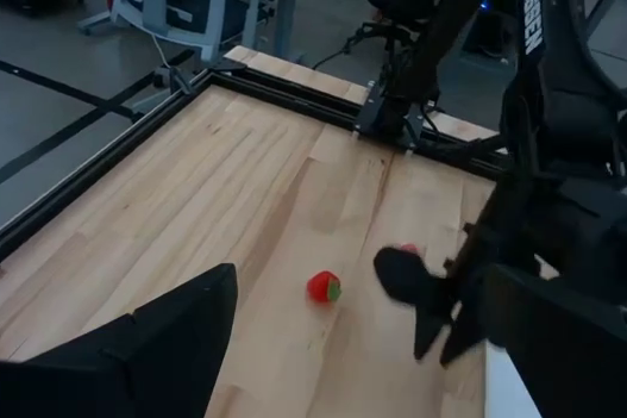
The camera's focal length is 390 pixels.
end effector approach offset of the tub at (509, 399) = 24.9 centimeters
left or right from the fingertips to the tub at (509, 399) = Right
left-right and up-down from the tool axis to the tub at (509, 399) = Right: 20.1 centimeters / down: 29.4 centimeters
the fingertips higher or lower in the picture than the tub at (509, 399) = Higher
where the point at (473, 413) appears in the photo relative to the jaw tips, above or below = Below
